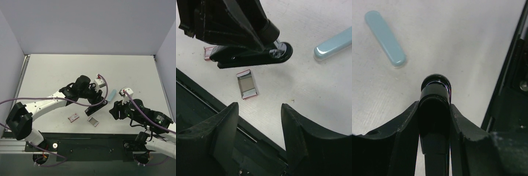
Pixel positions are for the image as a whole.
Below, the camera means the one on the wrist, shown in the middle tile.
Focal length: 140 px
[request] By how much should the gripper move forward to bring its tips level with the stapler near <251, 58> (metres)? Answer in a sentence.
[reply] Only counting the approach direction, the stapler near <251, 58> is forward of the fingertip plane by 0.103 metres.
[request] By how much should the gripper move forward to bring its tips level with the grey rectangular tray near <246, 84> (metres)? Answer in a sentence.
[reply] Only counting the approach direction, the grey rectangular tray near <246, 84> is forward of the fingertip plane by 0.163 metres.
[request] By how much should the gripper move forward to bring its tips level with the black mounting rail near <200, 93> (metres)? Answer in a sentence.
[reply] Only counting the approach direction, the black mounting rail near <200, 93> is forward of the fingertip plane by 0.168 metres.
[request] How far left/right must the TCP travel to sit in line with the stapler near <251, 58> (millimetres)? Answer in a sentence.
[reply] The lateral offset of the stapler near <251, 58> from the gripper fingertips is 13 millimetres left.
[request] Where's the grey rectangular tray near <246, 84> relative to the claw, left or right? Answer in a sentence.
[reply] In this image, the grey rectangular tray near <246, 84> sits on the gripper's left.
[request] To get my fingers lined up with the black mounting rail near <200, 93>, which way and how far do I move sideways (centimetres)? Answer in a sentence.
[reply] I need to move sideways to line up with the black mounting rail near <200, 93>, and the move is 17.1 centimetres left.
